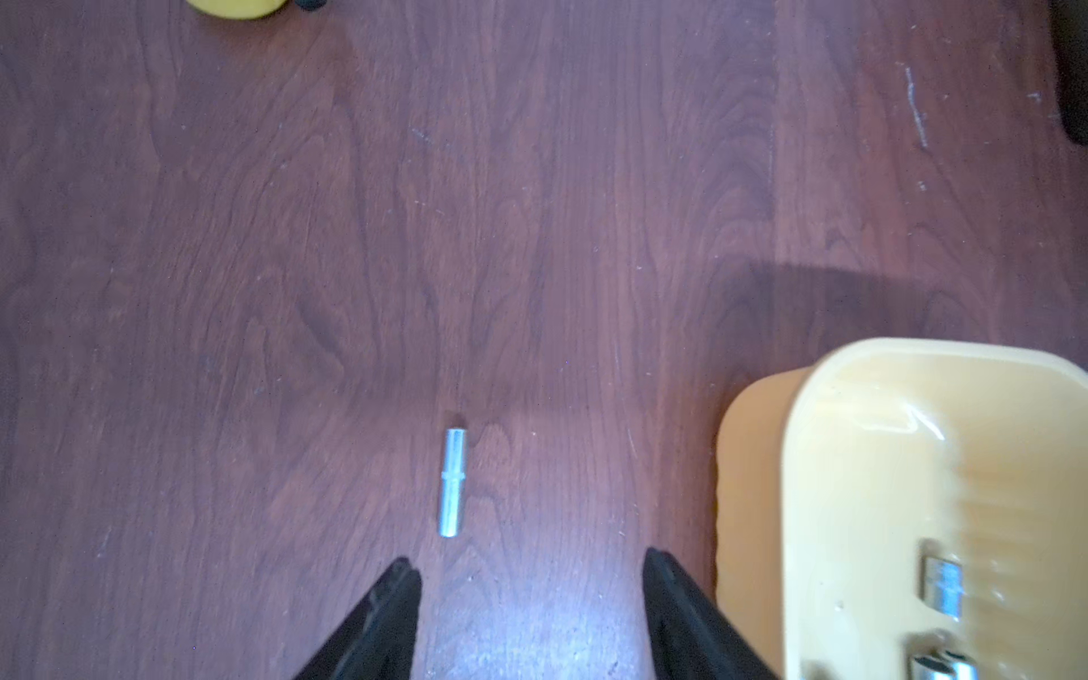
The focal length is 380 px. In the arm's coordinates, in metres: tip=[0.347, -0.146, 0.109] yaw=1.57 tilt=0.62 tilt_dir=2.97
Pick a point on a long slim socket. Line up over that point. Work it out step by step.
Long slim socket: at (455, 435)
Spot straight below the gripper: (514, 479)
Gap right in the picture ≈ -0.030 m
Gap up in the picture ≈ 0.021 m
Picture right, in the arm's axes = (cos(yaw), sin(yaw)) = (cos(1.57), sin(1.57)) = (0.001, 1.000)
Picture up, in the arm's axes = (-sin(yaw), cos(yaw)) = (-1.000, 0.001)
Move = gap right × picture right + gap up × picture up = -0.030 × (0.001, 1.000) + 0.021 × (-1.000, 0.001) = (-0.021, -0.030) m
New position = tip + move = (0.347, -0.146) + (-0.021, -0.030) = (0.326, -0.176) m
Length of the move = √((-0.021)² + (-0.030)²) = 0.037 m
Lined up before the move (within 0.02 m)? 0.037 ≥ 0.02, so no
